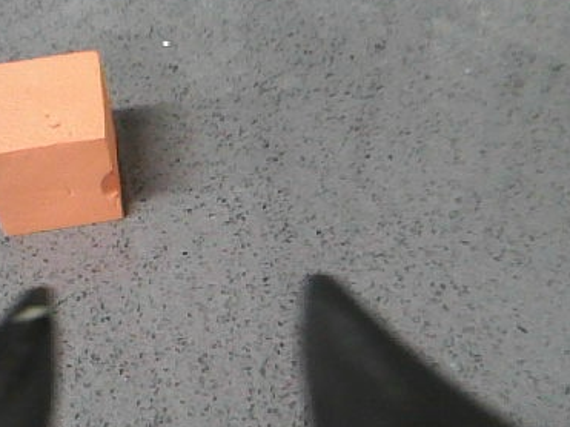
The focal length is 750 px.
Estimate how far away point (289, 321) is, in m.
0.33
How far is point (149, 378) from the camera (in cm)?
31.9
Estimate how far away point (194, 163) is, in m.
0.40
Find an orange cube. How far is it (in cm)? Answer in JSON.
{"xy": [45, 152], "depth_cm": 33.4}
